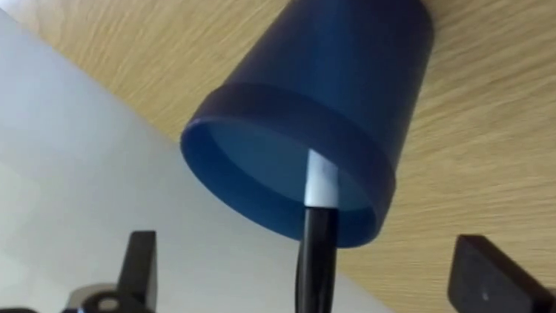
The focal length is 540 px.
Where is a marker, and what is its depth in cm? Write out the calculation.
Location: (319, 236)
Edges: (298, 250), (336, 253)
Size in the image = √((336 − 298)² + (253 − 250)²) = 38 px
Real size ≈ 1.3 cm
Depth = focal length × real size / size in the image = 540 × 1.3 / 38 = 18.5 cm
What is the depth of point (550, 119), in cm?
21.5
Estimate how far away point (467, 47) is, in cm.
20.7
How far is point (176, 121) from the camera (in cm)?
37.1
